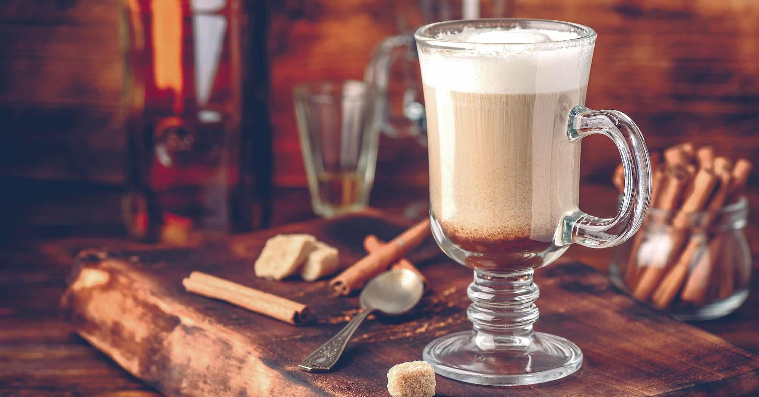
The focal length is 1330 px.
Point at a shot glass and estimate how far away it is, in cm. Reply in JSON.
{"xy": [338, 142], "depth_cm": 79.1}
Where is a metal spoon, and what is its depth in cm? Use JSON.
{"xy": [371, 299], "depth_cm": 60.0}
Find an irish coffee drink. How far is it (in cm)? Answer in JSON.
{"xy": [514, 183], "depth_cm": 52.6}
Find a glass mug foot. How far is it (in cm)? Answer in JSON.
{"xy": [504, 359], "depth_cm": 54.8}
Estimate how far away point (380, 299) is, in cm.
60.0
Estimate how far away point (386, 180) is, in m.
0.90
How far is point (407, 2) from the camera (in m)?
0.79
